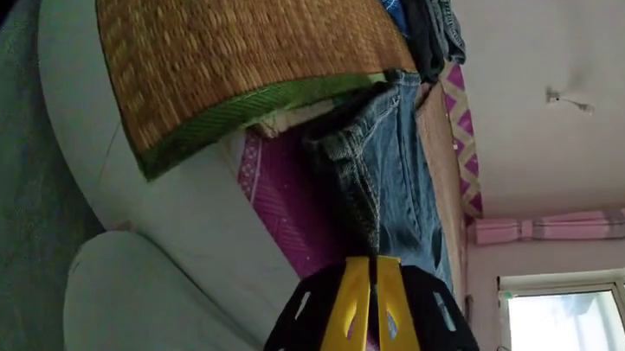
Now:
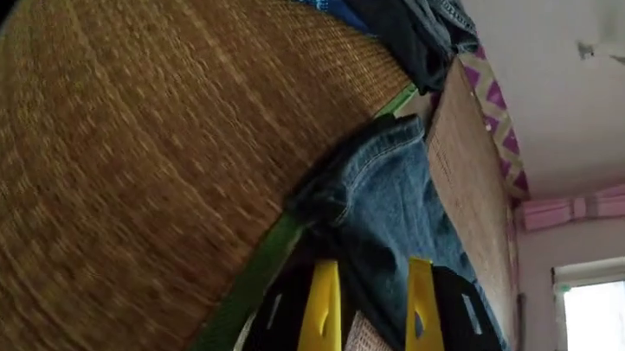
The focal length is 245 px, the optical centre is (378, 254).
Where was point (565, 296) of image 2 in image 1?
[509, 301]
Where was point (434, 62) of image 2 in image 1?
[435, 63]
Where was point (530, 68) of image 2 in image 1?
[499, 103]
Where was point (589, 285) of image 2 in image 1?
[531, 295]
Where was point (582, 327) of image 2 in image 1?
[524, 331]
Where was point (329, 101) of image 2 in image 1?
[391, 53]
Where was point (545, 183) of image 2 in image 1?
[498, 205]
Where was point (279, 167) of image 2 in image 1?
[380, 59]
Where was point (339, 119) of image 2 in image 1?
[393, 63]
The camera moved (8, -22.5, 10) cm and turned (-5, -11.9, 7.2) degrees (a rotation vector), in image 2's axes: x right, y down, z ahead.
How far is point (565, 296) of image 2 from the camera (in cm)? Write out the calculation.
Same point in image 1: (509, 301)
Lens distortion: too large to triangulate
Depth: about 154.3 cm
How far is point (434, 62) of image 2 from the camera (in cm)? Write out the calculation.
Same point in image 1: (435, 63)
Lens distortion: too large to triangulate
Depth: about 30.6 cm
